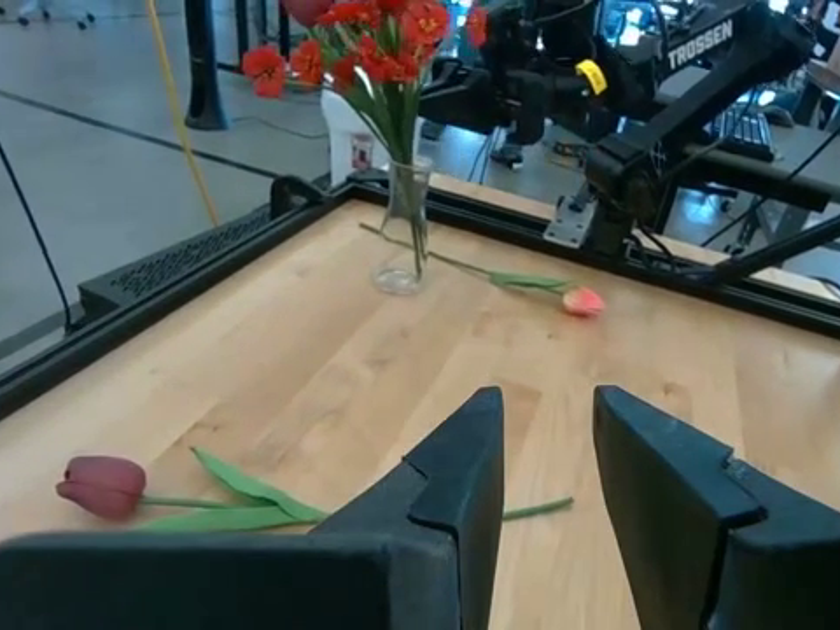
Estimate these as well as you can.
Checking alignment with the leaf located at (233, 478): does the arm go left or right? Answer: left
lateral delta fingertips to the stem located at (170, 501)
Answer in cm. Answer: 22.2 cm left
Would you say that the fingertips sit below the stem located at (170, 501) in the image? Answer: no
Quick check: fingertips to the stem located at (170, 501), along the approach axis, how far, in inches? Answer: 8.2 in
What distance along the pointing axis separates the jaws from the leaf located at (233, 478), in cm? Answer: 22.8 cm
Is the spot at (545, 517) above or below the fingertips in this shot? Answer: below
